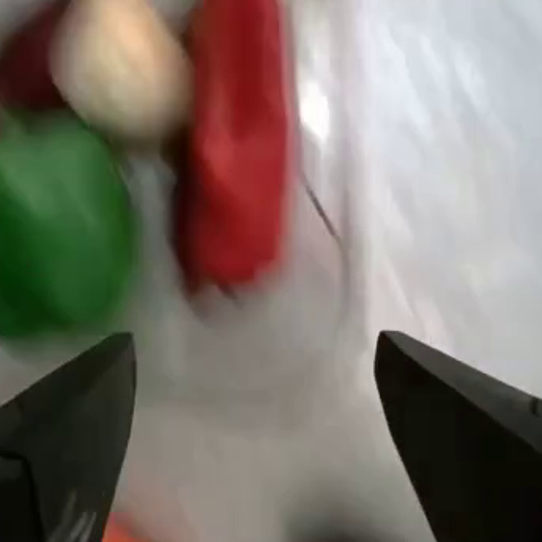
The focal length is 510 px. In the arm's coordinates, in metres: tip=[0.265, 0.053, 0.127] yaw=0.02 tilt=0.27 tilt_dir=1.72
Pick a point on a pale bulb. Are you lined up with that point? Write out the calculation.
Pale bulb: pixel (118, 46)
Spot straight below the gripper: (237, 284)
Error right in the image ~ -0.040 m
Error up in the image ~ 0.085 m
Image right, in the arm's axes = (cos(yaw), sin(yaw)) = (cos(0.02), sin(0.02)) = (1.000, 0.020)
Image up, in the arm's axes = (-sin(yaw), cos(yaw)) = (-0.020, 1.000)
Move = error right * image right + error up * image up = -0.040 * (1.000, 0.020) + 0.085 * (-0.020, 1.000) = (-0.042, 0.084) m
Goal = tip + move = (0.265, 0.053) + (-0.042, 0.084) = (0.223, 0.137) m
Length of the move = sqrt((-0.042)**2 + 0.084**2) = 0.094 m
Lined up (within 0.02 m)? 0.094 >= 0.02, so no
